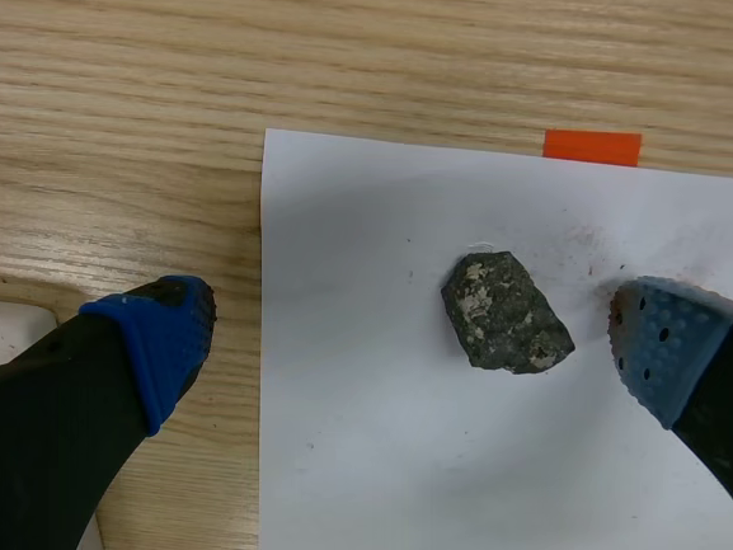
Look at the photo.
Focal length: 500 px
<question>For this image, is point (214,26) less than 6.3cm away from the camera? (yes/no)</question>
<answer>no</answer>
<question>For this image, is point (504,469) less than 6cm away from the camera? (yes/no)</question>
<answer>no</answer>
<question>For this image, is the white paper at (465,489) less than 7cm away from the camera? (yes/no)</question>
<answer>no</answer>
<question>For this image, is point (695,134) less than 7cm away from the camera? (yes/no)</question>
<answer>no</answer>
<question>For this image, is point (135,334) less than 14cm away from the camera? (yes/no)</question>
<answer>yes</answer>
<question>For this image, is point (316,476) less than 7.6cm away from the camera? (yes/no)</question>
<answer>no</answer>
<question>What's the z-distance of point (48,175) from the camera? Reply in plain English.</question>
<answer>12.0cm or so.</answer>
